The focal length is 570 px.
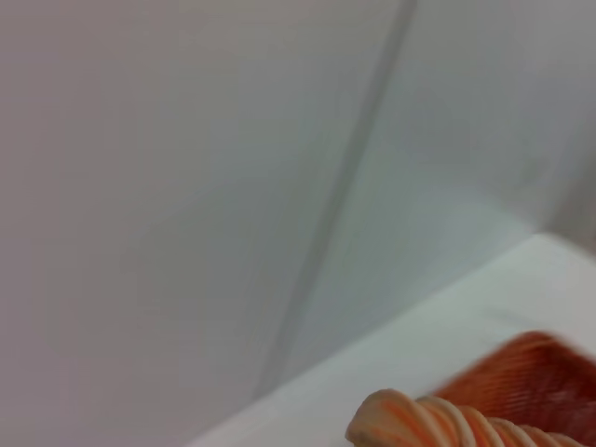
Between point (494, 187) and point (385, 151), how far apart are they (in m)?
0.261

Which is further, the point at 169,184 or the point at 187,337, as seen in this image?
the point at 187,337

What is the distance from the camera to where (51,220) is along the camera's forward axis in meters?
0.233

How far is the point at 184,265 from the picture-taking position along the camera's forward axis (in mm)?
311

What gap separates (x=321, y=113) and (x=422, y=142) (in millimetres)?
139

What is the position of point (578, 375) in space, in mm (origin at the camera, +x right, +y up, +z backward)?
(272, -142, -543)

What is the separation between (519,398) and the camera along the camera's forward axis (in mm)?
520

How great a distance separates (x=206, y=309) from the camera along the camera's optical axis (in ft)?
1.143

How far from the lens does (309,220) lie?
38.0cm

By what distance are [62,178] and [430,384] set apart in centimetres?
42.4

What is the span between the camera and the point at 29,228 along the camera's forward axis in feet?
0.746

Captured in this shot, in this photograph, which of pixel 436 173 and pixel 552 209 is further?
pixel 552 209

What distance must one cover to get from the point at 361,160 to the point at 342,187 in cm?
2.3

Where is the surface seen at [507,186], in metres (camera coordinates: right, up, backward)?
(0.244, 0.044, -0.644)

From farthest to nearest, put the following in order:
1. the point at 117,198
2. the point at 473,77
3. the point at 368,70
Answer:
the point at 473,77, the point at 368,70, the point at 117,198

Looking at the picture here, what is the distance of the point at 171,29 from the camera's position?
226mm

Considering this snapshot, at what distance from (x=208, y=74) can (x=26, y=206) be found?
93mm

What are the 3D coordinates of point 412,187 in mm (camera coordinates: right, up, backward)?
(99, 32, -468)

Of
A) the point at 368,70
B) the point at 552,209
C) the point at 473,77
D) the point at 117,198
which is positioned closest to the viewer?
the point at 117,198

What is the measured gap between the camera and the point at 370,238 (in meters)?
0.464

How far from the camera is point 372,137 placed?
382mm

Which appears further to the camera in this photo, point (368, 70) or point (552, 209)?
point (552, 209)

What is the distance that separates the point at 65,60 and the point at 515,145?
1.643ft
